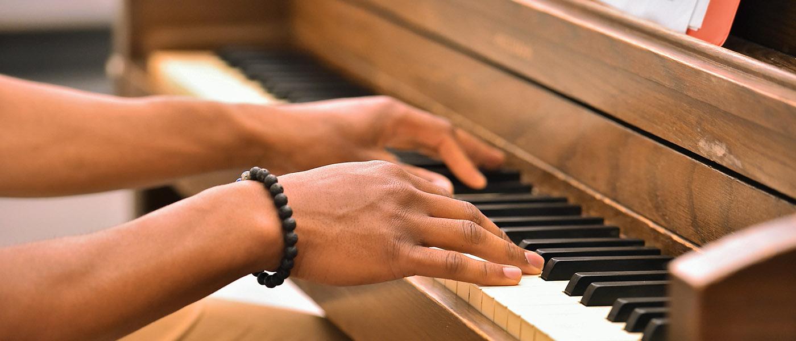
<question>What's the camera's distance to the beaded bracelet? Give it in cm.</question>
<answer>About 80 centimeters.</answer>
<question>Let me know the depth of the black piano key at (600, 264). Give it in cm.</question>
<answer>86 centimeters from the camera.</answer>
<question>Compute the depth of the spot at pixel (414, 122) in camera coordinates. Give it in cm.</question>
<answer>That's 107 centimeters.</answer>
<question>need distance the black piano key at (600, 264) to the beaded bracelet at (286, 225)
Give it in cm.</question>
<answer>~21 centimeters</answer>
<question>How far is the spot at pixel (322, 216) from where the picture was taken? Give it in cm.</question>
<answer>The camera is 81 centimeters from the spot at pixel (322, 216).</answer>
